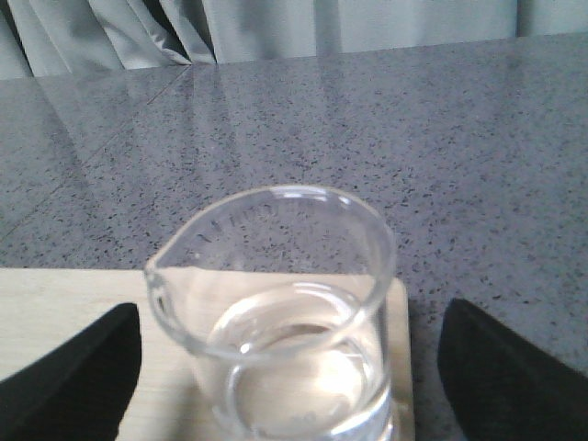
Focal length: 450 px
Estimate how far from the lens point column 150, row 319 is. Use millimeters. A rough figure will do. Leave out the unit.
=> 162
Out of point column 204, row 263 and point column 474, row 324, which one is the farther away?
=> point column 204, row 263
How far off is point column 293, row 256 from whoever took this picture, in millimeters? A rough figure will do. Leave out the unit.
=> 207
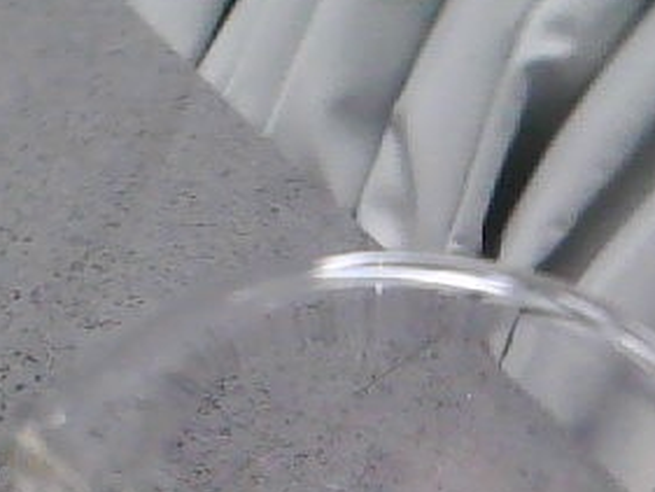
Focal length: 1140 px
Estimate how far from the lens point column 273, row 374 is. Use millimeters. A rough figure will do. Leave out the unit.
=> 134
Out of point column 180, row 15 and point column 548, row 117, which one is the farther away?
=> point column 180, row 15
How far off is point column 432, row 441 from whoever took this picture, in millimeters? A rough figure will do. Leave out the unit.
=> 148
